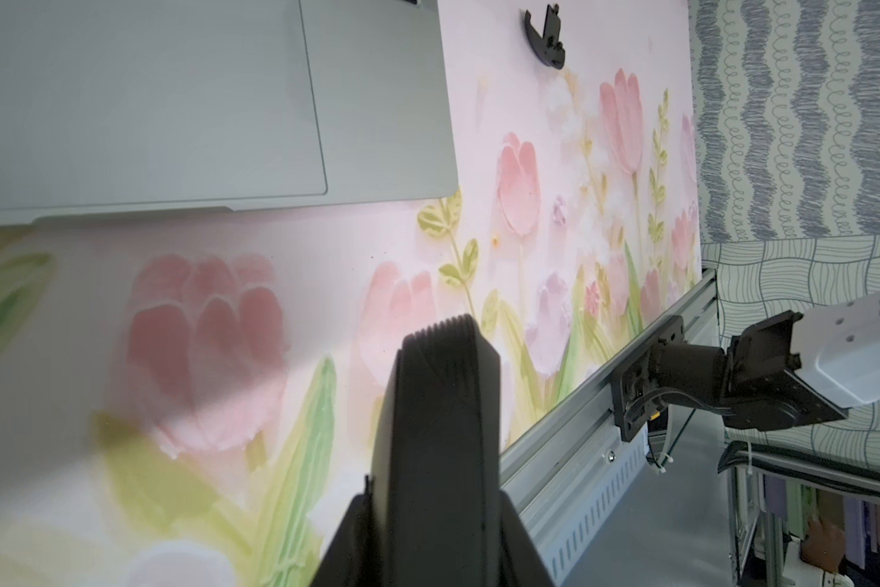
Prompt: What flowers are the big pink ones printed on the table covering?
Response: Tulips.

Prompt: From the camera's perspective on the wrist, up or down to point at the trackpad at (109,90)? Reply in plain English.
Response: In this camera frame, the fingers aim at the trackpad at (109,90) once they move up.

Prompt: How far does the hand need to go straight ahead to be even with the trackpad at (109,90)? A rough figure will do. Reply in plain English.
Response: Depth-wise, along the approach, the trackpad at (109,90) lies in front of the fingers by 8 cm.

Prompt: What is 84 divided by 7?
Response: Twelve.

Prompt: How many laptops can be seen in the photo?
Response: There is one laptop, partly in view.

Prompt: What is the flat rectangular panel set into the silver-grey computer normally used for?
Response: It is used to move the pointer and click by touching it with the fingers.

